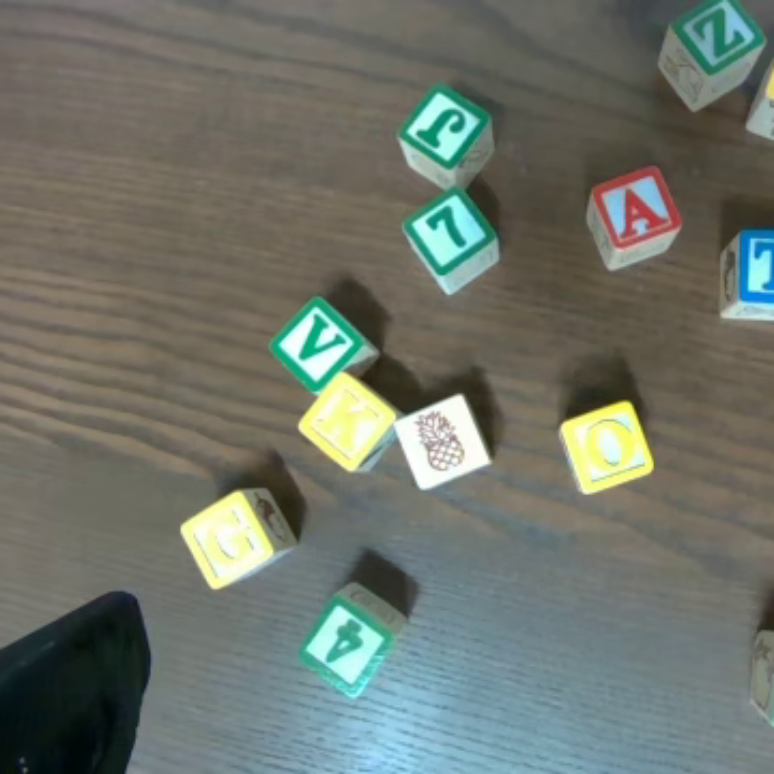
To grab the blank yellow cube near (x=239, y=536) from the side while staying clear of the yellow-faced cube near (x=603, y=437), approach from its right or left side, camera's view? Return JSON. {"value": "left"}
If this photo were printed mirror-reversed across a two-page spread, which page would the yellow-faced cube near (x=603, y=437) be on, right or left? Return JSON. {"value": "left"}
